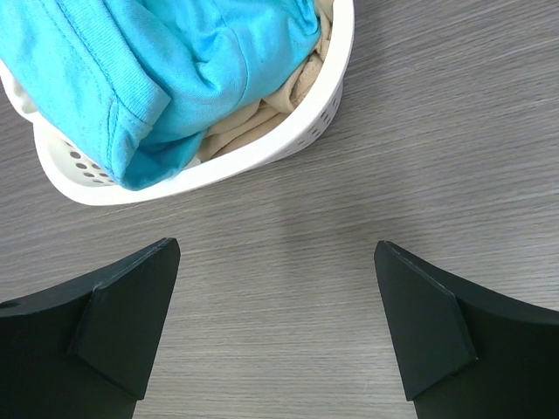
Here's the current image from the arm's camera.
Distance of the point at 201,160 from the lens? Answer in inches.
9.3 inches

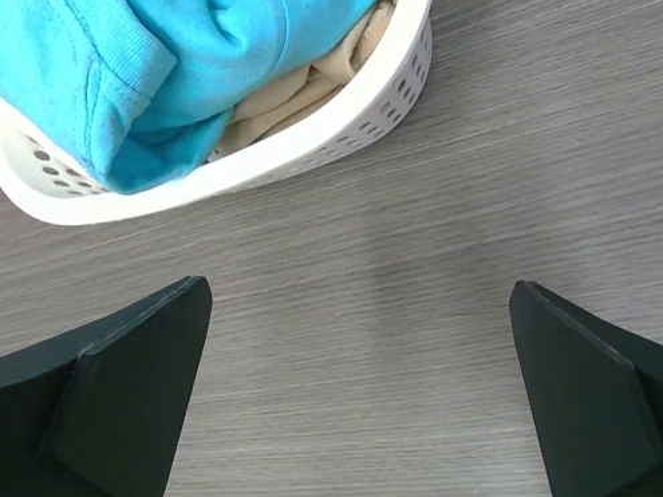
Distance of the point at 422,350 from the lens? Answer in inches.
9.9 inches

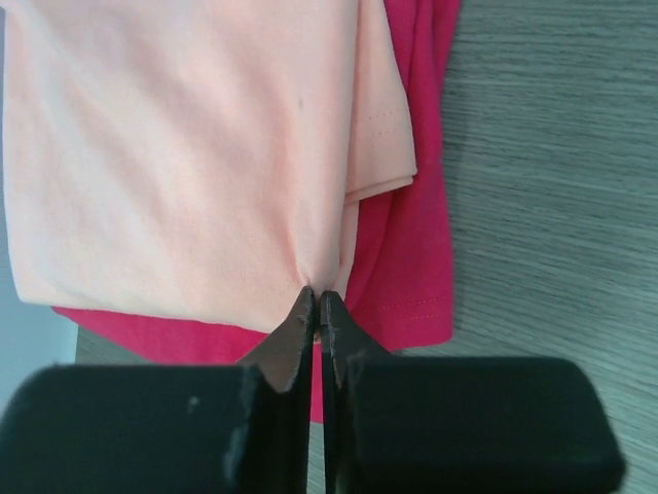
Distance of the point at 43,187 from the lens? Answer in inches.
9.1 inches

